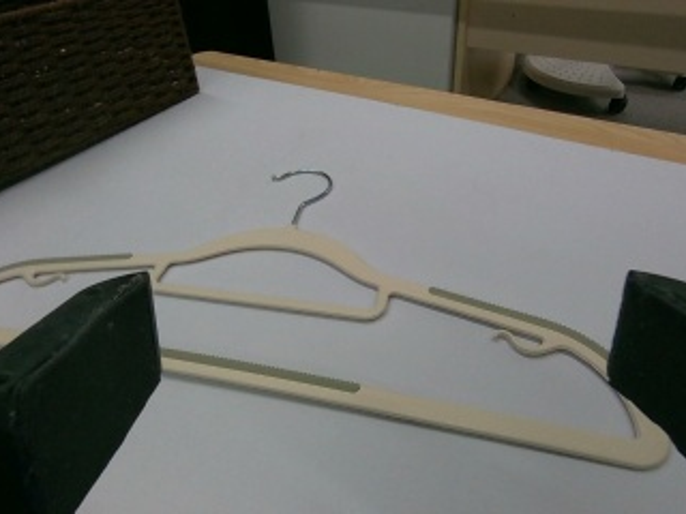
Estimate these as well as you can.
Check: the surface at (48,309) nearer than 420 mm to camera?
Yes
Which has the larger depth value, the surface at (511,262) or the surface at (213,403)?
surface at (511,262)
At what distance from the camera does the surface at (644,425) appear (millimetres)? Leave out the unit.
203
